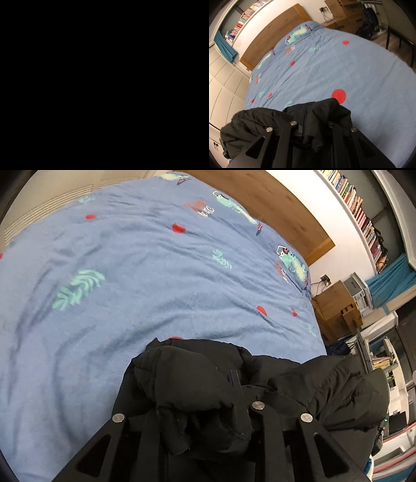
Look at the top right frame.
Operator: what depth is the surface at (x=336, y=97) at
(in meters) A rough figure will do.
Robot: about 0.23 meters
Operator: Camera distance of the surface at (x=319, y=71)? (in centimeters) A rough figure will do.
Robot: about 33 centimeters
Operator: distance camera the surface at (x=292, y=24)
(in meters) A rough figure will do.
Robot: about 1.02 meters
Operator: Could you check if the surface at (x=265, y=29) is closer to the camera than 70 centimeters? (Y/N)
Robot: N
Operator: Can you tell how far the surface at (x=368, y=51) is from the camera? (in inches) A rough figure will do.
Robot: about 10 inches
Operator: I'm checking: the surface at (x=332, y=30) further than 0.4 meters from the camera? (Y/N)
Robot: Y
